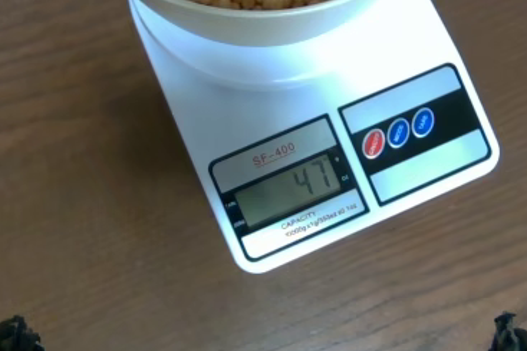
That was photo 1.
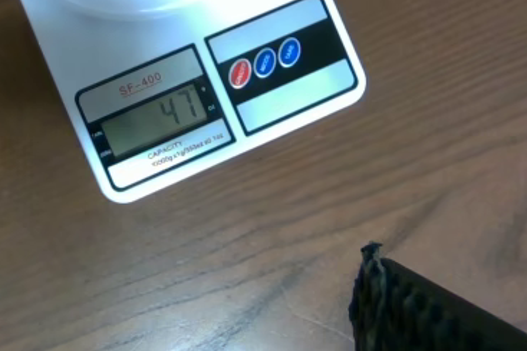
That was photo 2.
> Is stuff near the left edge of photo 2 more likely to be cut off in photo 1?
No.
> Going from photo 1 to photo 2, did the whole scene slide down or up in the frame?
Up.
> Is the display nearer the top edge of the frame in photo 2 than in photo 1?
Yes.
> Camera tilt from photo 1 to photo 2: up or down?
Down.
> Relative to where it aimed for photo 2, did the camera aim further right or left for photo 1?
Left.
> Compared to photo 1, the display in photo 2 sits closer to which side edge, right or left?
Left.
